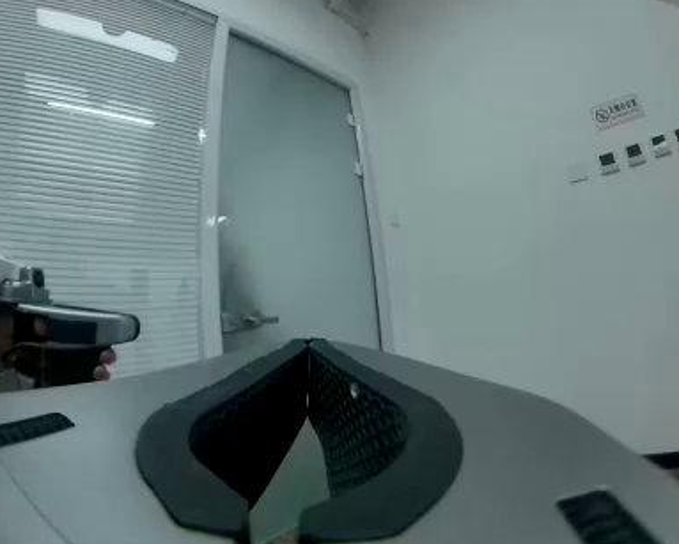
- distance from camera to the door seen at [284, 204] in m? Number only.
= 1.09
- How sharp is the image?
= Somewhat soft and slightly blurry
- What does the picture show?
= A gripper with dark, textured fingers is in front of a frosted glass door, with window blinds and a hand holding a device on the left and a white wall with switches and a sign on the right.
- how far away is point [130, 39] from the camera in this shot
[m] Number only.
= 0.55
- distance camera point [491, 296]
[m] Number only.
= 1.25
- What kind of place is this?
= It looks like an indoor office space with plain pale walls.
